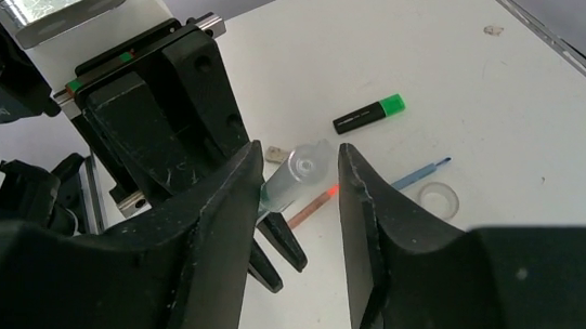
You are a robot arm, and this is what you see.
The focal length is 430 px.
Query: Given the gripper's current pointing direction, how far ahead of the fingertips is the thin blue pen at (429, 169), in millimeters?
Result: About 207mm.
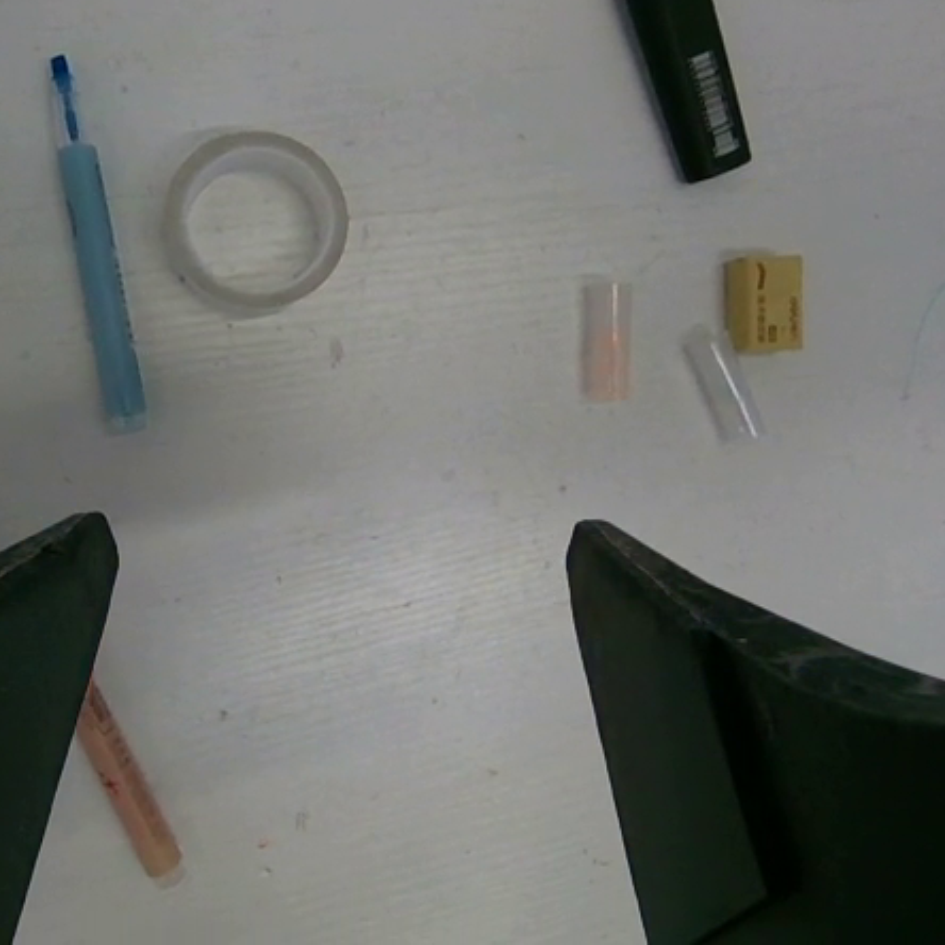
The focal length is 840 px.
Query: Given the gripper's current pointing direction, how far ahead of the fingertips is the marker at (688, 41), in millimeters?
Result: About 185mm.
